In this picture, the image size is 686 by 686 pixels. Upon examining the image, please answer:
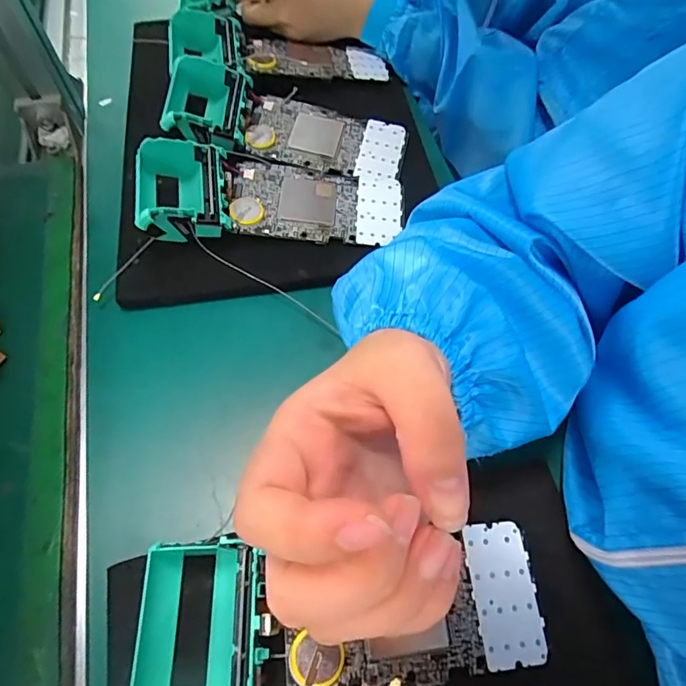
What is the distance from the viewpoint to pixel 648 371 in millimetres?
215

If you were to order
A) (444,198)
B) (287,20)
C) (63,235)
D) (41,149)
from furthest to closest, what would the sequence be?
(287,20)
(41,149)
(63,235)
(444,198)

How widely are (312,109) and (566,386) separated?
0.310 metres

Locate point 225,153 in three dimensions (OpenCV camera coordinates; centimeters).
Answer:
(-8.8, -14.2, 35.9)

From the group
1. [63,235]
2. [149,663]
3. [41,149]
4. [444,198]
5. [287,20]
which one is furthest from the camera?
[287,20]

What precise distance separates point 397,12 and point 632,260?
1.099 feet

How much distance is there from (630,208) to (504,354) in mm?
96

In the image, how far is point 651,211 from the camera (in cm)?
22.1

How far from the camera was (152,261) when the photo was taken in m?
0.345

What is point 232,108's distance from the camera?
0.387 metres

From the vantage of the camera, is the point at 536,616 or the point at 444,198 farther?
the point at 444,198

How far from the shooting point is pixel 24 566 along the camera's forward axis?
0.245 metres

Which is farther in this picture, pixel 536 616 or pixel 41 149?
pixel 41 149

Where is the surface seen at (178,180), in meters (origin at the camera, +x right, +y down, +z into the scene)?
(-0.128, -0.127, 0.373)

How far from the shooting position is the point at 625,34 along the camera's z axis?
1.205ft

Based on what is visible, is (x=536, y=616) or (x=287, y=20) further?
(x=287, y=20)

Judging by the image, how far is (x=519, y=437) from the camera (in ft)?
0.747

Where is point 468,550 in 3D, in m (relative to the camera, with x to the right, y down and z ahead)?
(0.066, 0.109, 0.251)

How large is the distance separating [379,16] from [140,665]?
1.722ft

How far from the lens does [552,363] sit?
242 millimetres

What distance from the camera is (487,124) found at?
0.449m

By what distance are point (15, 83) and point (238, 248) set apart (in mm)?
226

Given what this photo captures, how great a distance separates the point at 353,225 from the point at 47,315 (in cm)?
21.9
